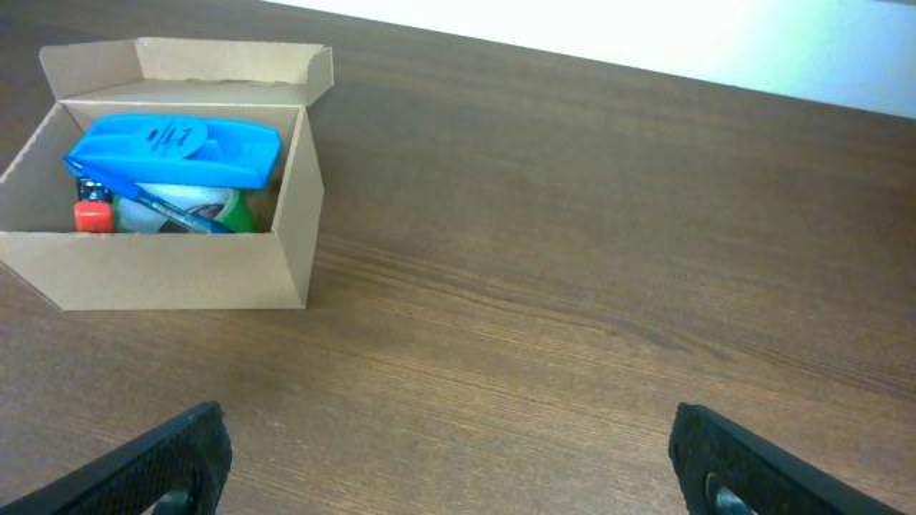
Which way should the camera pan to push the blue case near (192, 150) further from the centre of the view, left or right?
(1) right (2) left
(1)
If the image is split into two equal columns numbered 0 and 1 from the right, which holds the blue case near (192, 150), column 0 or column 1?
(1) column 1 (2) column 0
(1)
